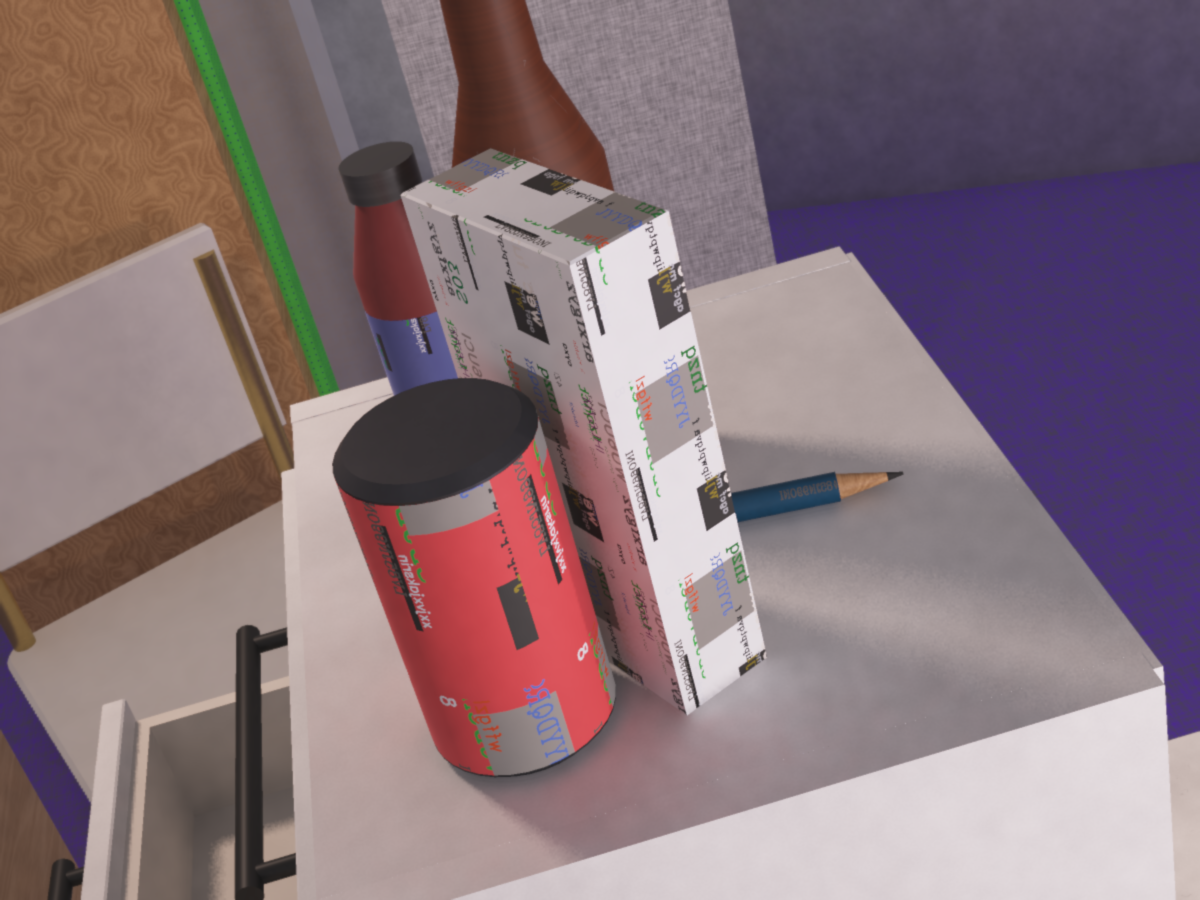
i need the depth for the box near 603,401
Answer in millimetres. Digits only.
499
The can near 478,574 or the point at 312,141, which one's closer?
can near 478,574
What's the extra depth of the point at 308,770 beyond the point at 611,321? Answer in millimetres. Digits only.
126
